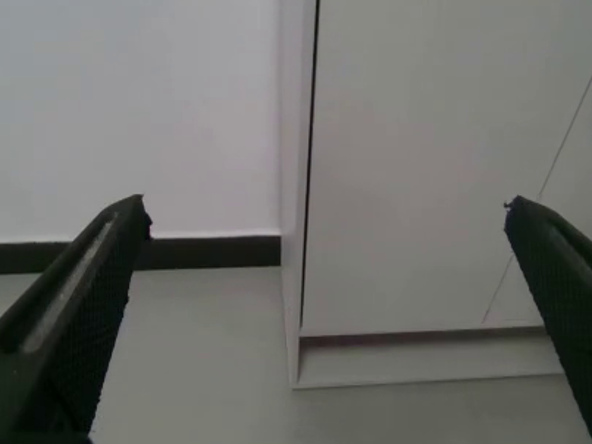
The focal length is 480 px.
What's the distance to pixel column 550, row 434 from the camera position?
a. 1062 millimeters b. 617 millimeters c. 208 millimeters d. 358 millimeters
b. 617 millimeters
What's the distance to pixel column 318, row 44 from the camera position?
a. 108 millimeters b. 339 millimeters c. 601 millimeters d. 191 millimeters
b. 339 millimeters
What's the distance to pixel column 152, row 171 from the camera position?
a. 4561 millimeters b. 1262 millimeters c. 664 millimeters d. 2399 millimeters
c. 664 millimeters
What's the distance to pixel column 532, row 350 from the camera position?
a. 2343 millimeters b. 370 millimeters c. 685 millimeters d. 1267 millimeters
c. 685 millimeters
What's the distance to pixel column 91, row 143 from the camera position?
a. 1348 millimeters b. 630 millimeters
b. 630 millimeters
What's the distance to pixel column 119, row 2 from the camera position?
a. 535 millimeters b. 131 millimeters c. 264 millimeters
a. 535 millimeters
